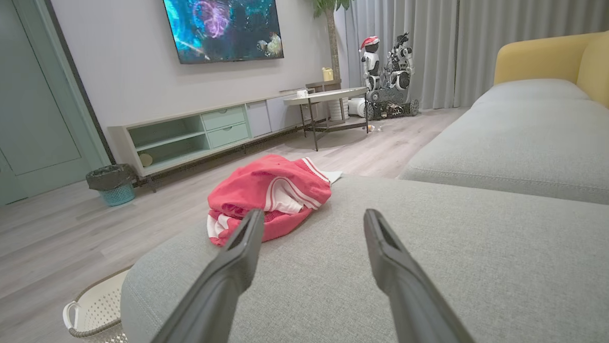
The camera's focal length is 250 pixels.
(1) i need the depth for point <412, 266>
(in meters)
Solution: 0.07 m.
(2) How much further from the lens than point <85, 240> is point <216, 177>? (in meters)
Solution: 0.69 m.
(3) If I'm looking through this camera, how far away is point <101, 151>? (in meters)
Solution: 1.91 m.
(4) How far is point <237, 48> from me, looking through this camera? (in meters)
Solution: 2.56 m.
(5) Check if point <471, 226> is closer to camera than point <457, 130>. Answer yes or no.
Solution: Yes.
